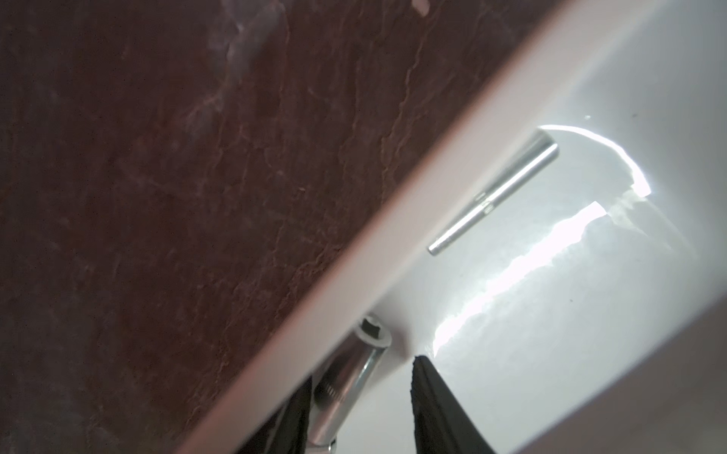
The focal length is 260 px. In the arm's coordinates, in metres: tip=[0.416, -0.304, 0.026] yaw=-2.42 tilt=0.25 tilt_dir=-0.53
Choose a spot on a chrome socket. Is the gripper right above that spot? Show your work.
Chrome socket: pixel (350, 377)
Spot straight below the gripper: (361, 369)
Offset right in the image ≈ -0.003 m
Offset up in the image ≈ 0.003 m
Image right, in the arm's axes = (cos(yaw), sin(yaw)) = (cos(-2.42), sin(-2.42)) = (-0.751, -0.661)
Image up, in the arm's axes = (-sin(yaw), cos(yaw)) = (0.661, -0.751)
Move = offset right × image right + offset up × image up = -0.003 × (-0.751, -0.661) + 0.003 × (0.661, -0.751) = (0.004, 0.000) m
New position = tip + move = (0.416, -0.304) + (0.004, 0.000) = (0.420, -0.304) m
Length of the move = √(0.004² + 0.000²) = 0.004 m
Lined up (within 0.02 m)? 0.004 < 0.02, so yes
